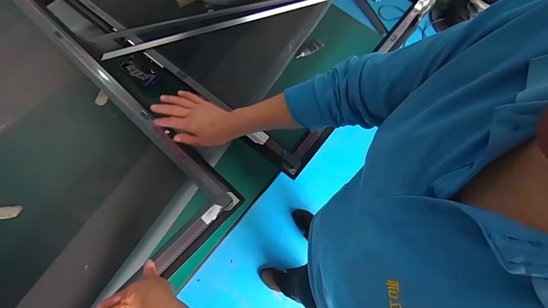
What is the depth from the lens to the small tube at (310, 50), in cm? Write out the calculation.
Opposite edges: (295, 58), (324, 44)
True span parallel to the image plane ~ 9.8 cm
Span in pixels = sqrt((324 - 295)**2 + (58 - 44)**2) = 32 px
Focal length ~ 270 px
Depth = focal length * true span / span in pixels = 270 * 9.8 / 32 = 82.7 cm
